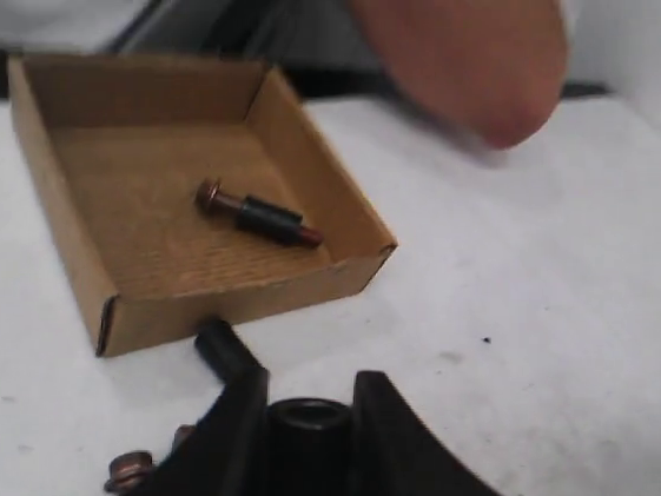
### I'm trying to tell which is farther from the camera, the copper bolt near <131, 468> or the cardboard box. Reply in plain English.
Measured from the camera, the farther of the copper bolt near <131, 468> and the cardboard box is the cardboard box.

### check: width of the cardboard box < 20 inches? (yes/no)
yes

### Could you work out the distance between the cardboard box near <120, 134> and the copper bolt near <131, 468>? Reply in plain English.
The straight-line distance between the cardboard box near <120, 134> and the copper bolt near <131, 468> is 8.1 inches.

